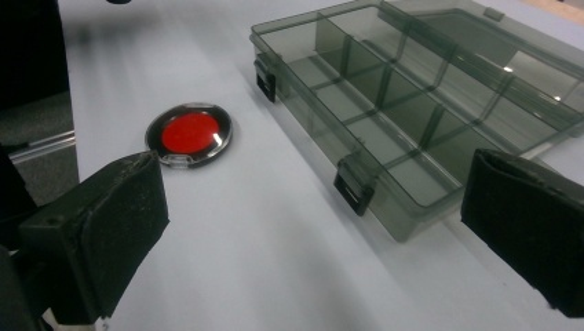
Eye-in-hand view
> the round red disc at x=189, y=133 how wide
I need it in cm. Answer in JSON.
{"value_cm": 3.9}
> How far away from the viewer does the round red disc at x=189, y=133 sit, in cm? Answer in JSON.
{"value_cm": 21.5}
